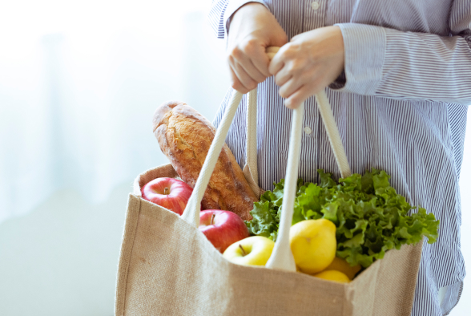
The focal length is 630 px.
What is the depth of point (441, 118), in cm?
108.4
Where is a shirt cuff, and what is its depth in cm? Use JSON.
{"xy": [362, 58], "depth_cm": 94.0}
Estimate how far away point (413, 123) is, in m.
1.041
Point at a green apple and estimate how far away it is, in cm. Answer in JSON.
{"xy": [250, 251], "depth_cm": 93.6}
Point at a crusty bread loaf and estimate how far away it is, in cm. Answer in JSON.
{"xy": [193, 153], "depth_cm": 113.9}
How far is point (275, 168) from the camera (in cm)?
112.9
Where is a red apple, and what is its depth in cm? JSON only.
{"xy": [222, 228], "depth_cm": 100.2}
